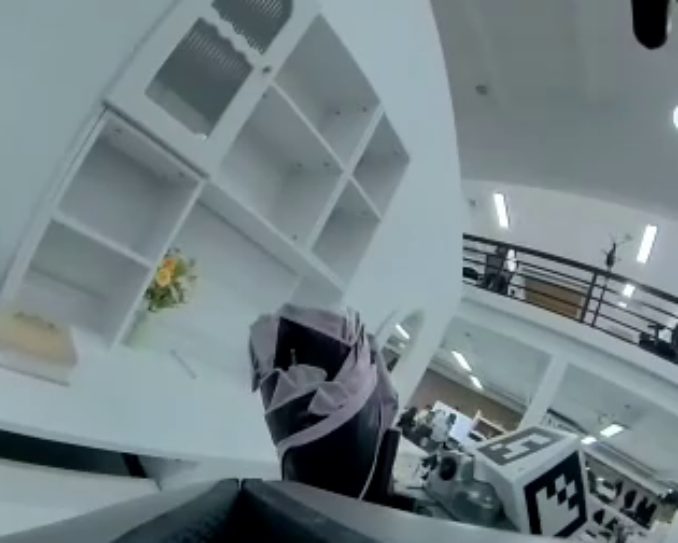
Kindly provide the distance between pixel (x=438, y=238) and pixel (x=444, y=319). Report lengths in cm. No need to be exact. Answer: 91
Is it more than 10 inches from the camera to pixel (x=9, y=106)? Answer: Yes.
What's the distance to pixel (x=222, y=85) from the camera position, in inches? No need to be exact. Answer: 31
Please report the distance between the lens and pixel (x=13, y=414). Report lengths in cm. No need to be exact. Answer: 26
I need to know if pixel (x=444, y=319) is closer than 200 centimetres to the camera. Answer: No.
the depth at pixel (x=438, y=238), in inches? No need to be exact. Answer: 97
